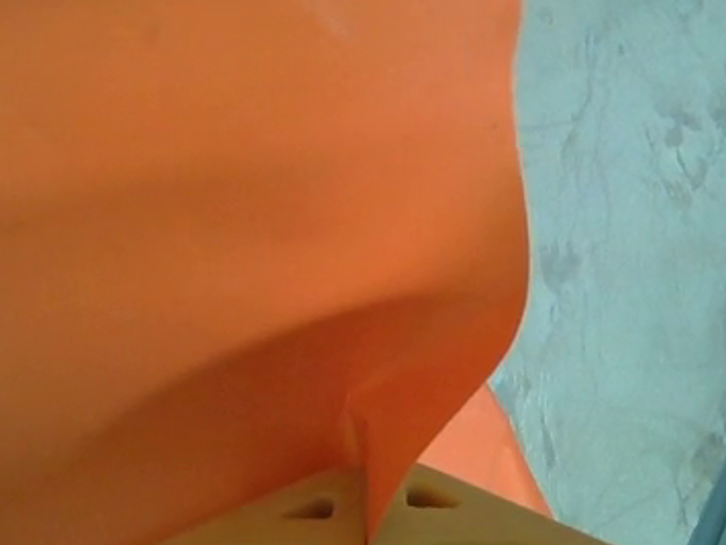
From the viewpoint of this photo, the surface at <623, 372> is 290 millimetres away.
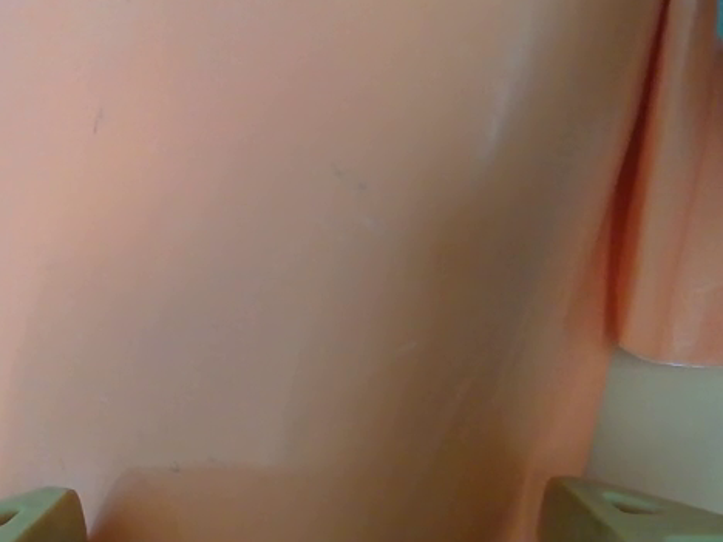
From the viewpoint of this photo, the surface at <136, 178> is 98 millimetres away.
